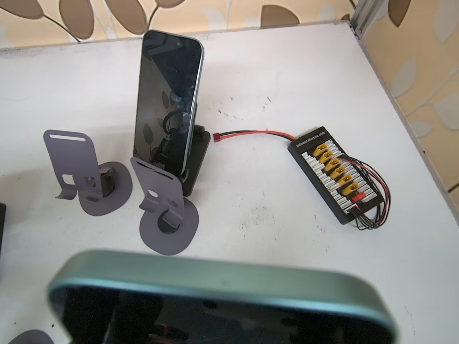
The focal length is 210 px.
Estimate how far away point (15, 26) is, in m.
0.43
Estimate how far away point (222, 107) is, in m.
0.40
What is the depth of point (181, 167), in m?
0.27
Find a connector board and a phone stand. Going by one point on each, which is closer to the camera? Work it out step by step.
Connector board: at (346, 189), depth ≈ 31.0 cm
Phone stand: at (77, 149), depth ≈ 24.8 cm
Comparison: 24.8 < 31.0
Closer: phone stand
